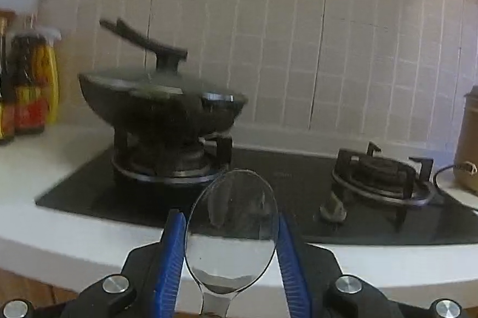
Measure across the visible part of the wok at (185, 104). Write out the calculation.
True size ≈ 23.0 cm
Opposite edges: (108, 69), (231, 126)
Size in pixels = sqrt((231 - 108)^2 + (126 - 69)^2) = 136 px
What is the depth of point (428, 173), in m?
0.619
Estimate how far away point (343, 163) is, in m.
0.619
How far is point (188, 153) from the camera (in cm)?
59.9
